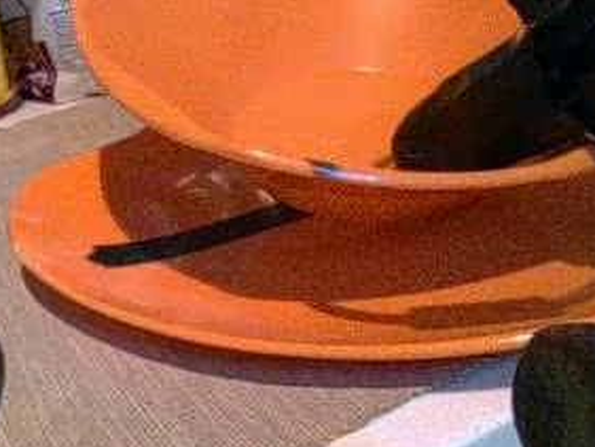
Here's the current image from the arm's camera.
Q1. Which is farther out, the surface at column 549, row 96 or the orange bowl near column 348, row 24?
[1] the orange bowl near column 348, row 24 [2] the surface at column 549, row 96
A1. 1

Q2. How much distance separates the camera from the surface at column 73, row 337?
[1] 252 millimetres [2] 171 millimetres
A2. 1

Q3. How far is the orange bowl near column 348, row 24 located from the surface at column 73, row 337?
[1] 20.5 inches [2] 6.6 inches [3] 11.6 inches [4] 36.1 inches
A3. 2

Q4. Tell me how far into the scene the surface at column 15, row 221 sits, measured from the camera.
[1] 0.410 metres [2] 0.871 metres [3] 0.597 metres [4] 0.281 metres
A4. 4

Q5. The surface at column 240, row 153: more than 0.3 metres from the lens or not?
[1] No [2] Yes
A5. 1

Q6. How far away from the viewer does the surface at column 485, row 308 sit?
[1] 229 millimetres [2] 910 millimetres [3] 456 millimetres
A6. 1

